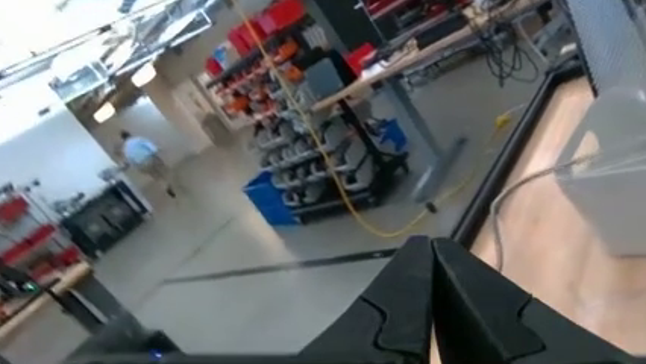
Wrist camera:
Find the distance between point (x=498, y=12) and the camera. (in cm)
201.9
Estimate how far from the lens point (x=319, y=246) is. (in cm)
326.6
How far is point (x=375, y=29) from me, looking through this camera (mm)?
5395
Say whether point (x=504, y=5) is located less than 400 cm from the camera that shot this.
yes
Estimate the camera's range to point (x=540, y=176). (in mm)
527
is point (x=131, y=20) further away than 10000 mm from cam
no
